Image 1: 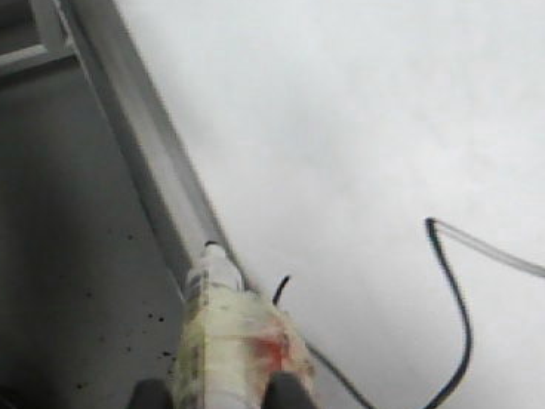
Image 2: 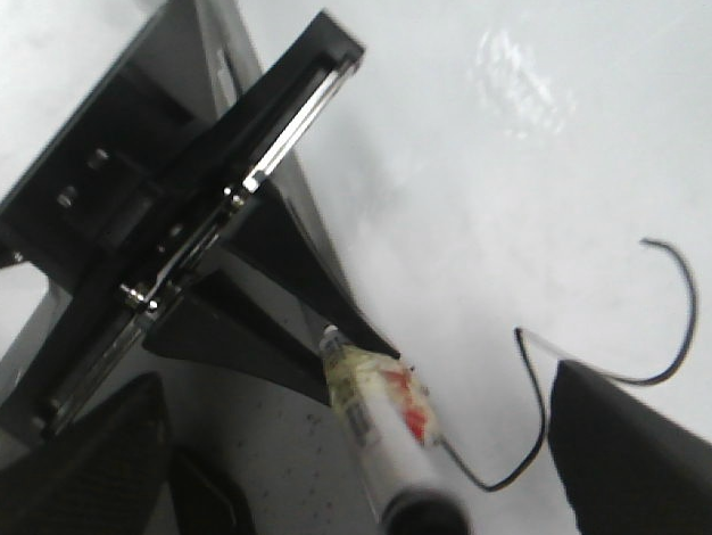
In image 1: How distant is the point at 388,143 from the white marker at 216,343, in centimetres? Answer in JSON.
{"estimate_cm": 14.7}
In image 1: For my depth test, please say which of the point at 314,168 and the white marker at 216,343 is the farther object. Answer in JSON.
{"estimate": "point at 314,168"}
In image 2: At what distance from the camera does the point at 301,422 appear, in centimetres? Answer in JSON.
{"estimate_cm": 108.2}
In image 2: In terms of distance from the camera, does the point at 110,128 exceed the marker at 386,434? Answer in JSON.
{"estimate": true}
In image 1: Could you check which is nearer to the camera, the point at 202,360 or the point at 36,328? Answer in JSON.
{"estimate": "point at 202,360"}
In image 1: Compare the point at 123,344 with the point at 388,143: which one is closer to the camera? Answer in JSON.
{"estimate": "point at 388,143"}
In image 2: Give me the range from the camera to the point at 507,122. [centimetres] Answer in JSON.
{"estimate_cm": 24.7}
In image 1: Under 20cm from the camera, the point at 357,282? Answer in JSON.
{"estimate": false}
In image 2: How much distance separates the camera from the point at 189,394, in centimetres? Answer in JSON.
{"estimate_cm": 122.4}
